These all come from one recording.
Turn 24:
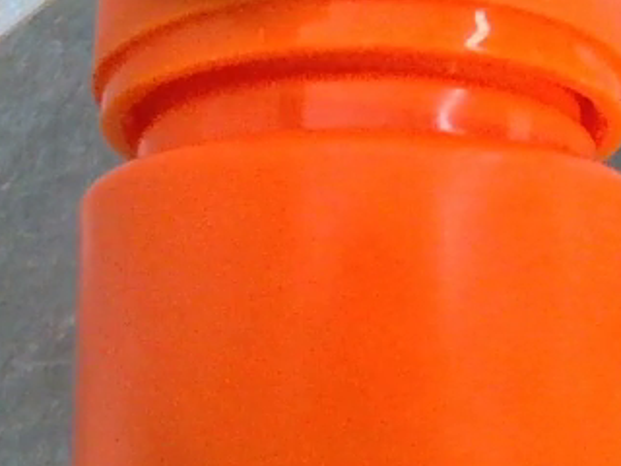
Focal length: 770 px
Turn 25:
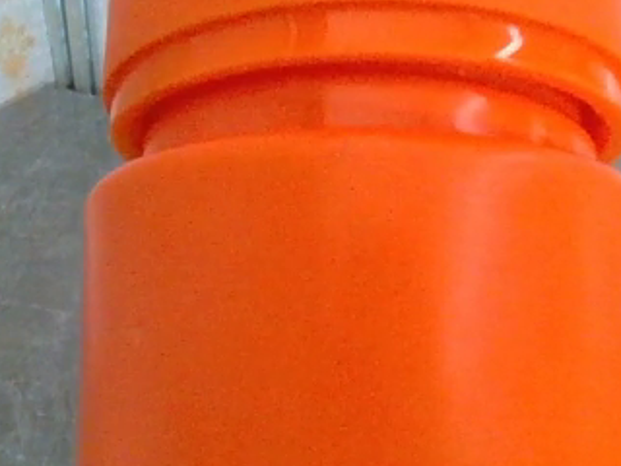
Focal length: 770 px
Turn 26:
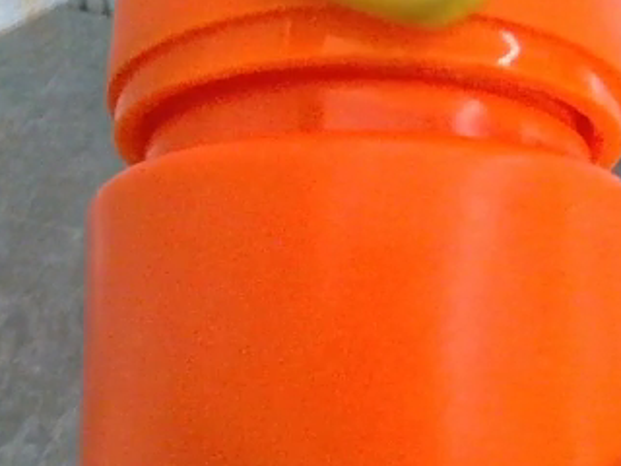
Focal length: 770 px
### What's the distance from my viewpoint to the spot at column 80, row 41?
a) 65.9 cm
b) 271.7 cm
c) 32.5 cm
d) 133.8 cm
a) 65.9 cm

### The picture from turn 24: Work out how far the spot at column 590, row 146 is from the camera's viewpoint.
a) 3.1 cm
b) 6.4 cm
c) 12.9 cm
b) 6.4 cm

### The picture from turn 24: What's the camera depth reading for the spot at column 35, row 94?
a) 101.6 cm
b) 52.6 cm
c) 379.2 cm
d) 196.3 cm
b) 52.6 cm

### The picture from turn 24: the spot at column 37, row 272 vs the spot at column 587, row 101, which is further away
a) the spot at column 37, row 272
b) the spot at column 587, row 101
a) the spot at column 37, row 272

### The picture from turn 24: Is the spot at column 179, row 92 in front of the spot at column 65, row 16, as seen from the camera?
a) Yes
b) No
a) Yes

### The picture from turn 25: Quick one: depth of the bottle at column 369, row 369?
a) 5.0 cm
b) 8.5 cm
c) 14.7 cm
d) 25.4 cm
a) 5.0 cm

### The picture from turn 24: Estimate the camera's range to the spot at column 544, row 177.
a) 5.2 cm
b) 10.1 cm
a) 5.2 cm

